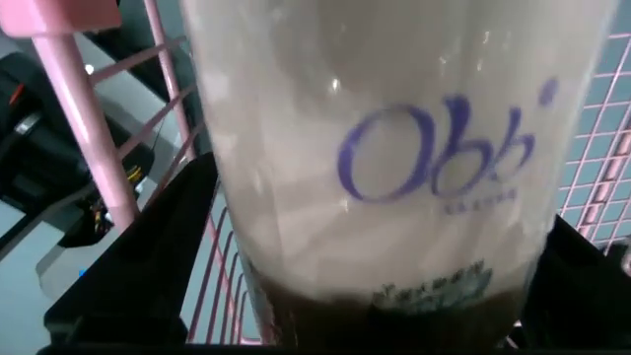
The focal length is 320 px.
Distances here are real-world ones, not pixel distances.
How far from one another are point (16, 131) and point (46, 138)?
0.043 meters

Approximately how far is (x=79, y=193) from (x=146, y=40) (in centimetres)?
35.3

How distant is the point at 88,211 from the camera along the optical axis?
2.577 ft

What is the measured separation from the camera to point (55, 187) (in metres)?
0.635

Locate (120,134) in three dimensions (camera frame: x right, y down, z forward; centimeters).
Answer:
(-34.7, -7.8, 57.8)

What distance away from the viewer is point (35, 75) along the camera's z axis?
1.726 feet

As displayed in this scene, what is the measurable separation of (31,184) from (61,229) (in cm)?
22.8

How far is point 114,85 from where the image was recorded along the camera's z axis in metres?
0.536

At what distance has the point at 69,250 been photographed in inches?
27.84

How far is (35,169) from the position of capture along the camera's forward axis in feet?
2.045

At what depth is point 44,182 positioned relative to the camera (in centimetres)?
63.1

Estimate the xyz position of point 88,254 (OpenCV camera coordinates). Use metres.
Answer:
(-0.502, 0.171, 0.717)

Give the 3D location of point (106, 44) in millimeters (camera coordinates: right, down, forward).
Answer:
(-341, -220, 529)

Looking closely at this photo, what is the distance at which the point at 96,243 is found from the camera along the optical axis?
2.359ft

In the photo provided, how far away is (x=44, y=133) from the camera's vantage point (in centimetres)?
59.6

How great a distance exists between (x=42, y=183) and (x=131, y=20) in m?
0.380
